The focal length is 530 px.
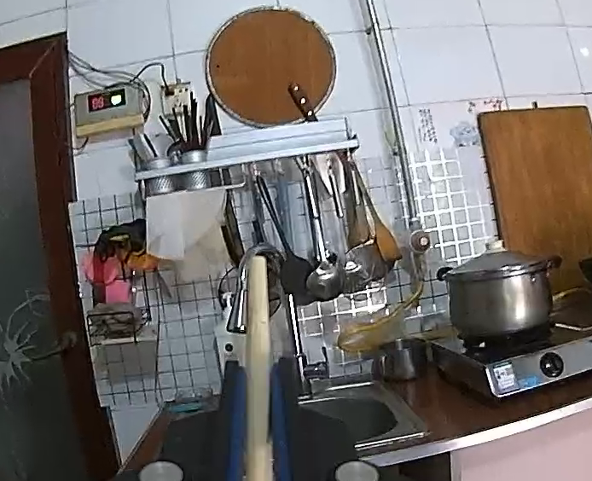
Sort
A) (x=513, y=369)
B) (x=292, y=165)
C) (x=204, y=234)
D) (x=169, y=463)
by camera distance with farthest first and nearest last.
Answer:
1. (x=292, y=165)
2. (x=204, y=234)
3. (x=513, y=369)
4. (x=169, y=463)

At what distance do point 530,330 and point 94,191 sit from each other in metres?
1.18

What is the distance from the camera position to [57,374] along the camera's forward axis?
54.68 inches

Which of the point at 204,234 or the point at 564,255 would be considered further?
the point at 564,255

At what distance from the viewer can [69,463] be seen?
138.1cm

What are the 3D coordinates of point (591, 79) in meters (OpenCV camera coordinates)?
(1.017, -0.540, 1.531)

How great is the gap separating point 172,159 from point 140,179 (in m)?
0.10

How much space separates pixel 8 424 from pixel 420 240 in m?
1.34

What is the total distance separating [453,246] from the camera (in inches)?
56.78

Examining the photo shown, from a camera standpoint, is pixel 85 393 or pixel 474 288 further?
pixel 85 393

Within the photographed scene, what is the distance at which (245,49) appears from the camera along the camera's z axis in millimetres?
1426

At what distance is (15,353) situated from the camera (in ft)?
4.55

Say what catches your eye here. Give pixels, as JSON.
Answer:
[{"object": "wooden chopstick", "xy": [259, 444]}]

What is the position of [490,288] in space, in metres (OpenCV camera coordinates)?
(0.415, 0.102, 1.066)

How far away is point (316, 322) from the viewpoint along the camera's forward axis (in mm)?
1364

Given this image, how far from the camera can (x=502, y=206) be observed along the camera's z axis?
4.767 ft

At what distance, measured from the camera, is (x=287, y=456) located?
0.09m

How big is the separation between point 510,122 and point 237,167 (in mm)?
833
